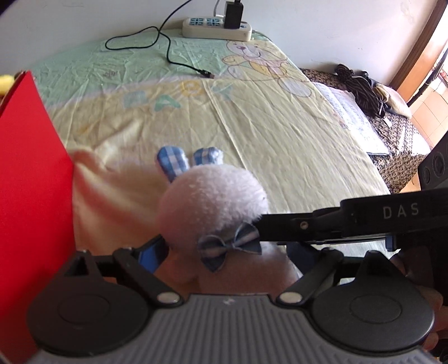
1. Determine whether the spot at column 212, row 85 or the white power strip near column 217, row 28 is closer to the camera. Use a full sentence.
Between the spot at column 212, row 85 and the white power strip near column 217, row 28, the one closer to the camera is the spot at column 212, row 85.
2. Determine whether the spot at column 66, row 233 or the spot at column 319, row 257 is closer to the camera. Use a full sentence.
Between the spot at column 66, row 233 and the spot at column 319, row 257, the one closer to the camera is the spot at column 319, row 257.
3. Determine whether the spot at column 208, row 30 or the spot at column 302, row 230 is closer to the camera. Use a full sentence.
Between the spot at column 208, row 30 and the spot at column 302, row 230, the one closer to the camera is the spot at column 302, row 230.
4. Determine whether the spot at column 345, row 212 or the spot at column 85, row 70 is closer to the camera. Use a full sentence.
Between the spot at column 345, row 212 and the spot at column 85, row 70, the one closer to the camera is the spot at column 345, row 212.
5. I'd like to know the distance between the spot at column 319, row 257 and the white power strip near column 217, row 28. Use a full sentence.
Measured in 3D, the distance from the spot at column 319, row 257 to the white power strip near column 217, row 28 is 500 mm.
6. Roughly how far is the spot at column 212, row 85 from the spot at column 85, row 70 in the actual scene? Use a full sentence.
The distance of the spot at column 212, row 85 from the spot at column 85, row 70 is about 266 mm.
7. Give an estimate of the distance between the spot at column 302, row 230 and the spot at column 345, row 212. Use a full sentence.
The 3D distance between the spot at column 302, row 230 and the spot at column 345, row 212 comes to 35 mm.
